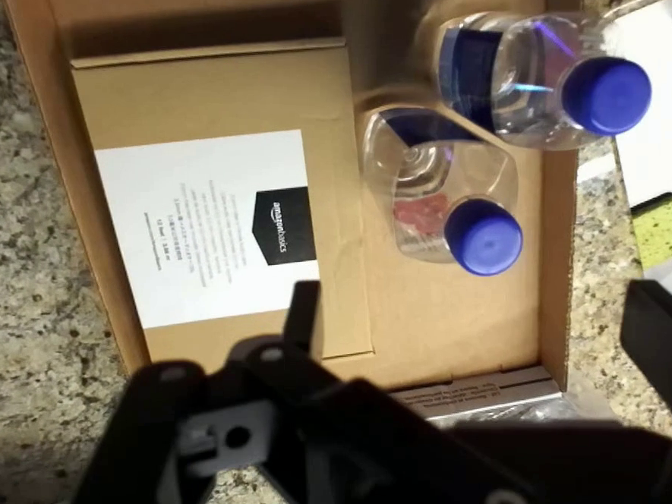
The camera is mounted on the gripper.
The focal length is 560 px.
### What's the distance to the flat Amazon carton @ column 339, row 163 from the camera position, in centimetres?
Depth: 36.8 centimetres.

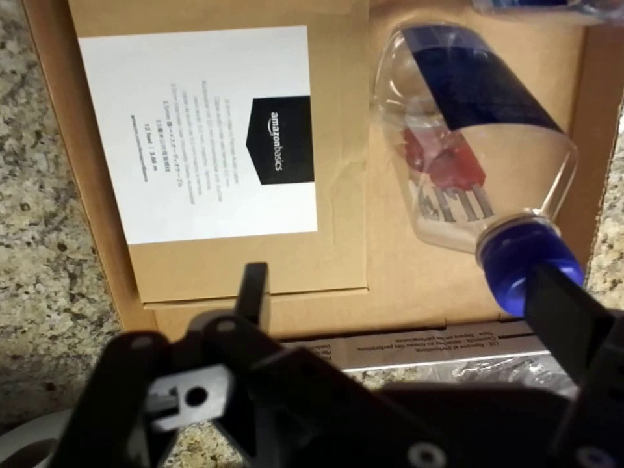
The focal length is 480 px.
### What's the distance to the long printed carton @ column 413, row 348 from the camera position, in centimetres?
Depth: 37.7 centimetres.

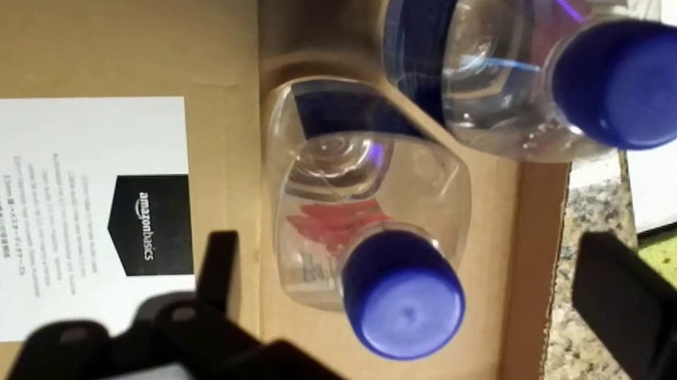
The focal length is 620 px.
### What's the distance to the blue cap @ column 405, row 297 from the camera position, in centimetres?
Depth: 15.6 centimetres.

